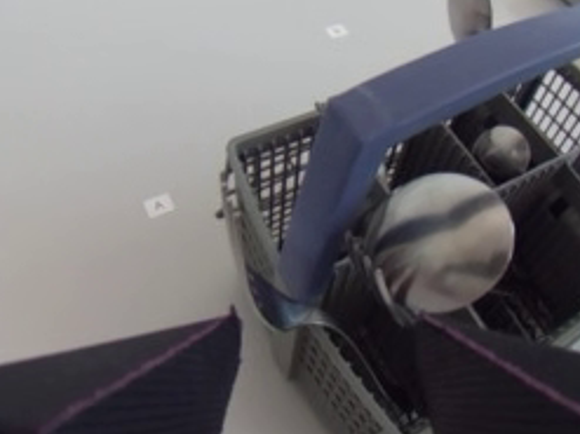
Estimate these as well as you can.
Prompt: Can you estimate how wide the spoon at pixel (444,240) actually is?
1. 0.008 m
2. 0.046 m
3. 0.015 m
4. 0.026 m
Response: 2

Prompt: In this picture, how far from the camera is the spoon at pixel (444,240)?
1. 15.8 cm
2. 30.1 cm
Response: 1

